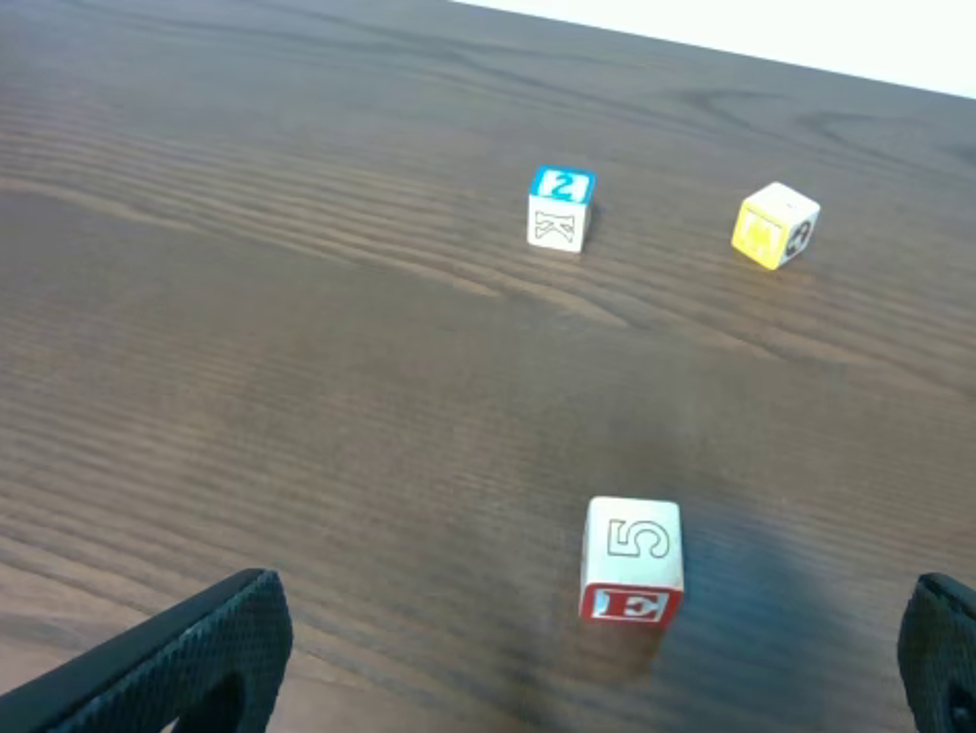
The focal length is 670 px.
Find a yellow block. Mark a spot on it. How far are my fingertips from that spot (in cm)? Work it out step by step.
Where the fingertips would meet: pixel (582, 608), depth: about 9.5 cm
Yellow block: pixel (760, 235), depth: about 35.0 cm
Ahead = object depth - fingertip depth = 35.0 - 9.5 = 25.5 cm
Right of the fingertips: about 9.1 cm
Down from the fingertips: about -10.5 cm
Total distance = sqrt(ahead^2 + right^2 + down^2) = sqrt(25.5^2 + 9.1^2 + (-10.5)^2) = 29.0 cm
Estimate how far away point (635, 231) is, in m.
0.369
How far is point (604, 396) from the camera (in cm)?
28.7
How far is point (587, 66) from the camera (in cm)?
50.6
